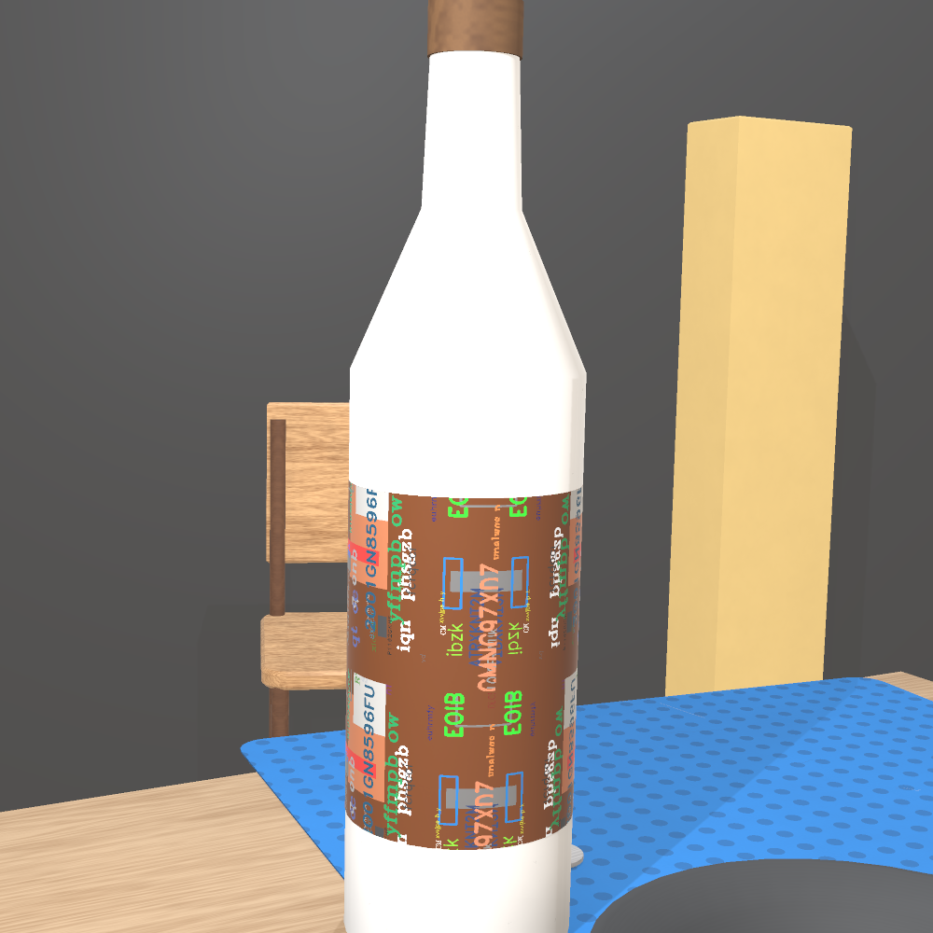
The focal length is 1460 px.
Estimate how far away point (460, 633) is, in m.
0.442
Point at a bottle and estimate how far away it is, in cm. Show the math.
Location: (465, 534)
Opposite edges: (349, 465), (582, 469)
Apparent span = √((582 - 349)² + (469 - 465)²) = 233 px
Physical span ≈ 7.4 cm
Distance from the camera = focal length × physical span / apparent span = 1460 × 7.4 / 233 = 46.4 cm
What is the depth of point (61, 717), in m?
2.814
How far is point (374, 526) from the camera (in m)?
0.450
